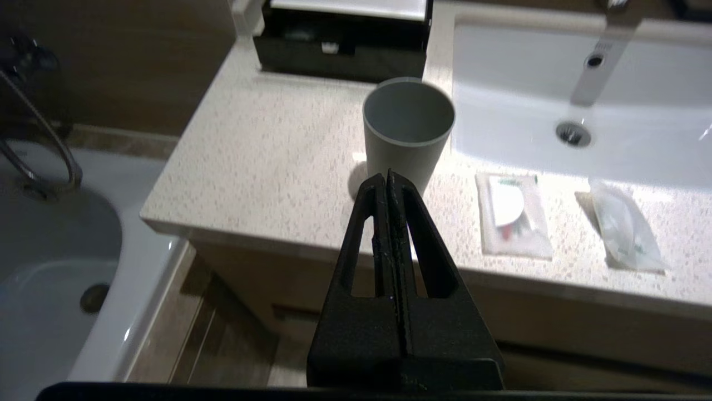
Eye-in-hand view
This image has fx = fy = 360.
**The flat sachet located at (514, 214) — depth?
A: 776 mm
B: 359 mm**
B

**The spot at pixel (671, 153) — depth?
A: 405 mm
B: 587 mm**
B

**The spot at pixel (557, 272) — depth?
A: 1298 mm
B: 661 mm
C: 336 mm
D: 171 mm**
C

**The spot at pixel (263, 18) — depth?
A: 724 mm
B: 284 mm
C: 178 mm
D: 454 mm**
D

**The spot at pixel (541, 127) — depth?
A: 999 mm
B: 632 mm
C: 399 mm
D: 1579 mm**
B

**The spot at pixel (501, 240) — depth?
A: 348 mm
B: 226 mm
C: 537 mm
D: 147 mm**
A

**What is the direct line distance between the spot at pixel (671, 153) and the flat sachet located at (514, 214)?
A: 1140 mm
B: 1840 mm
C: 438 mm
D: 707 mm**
C

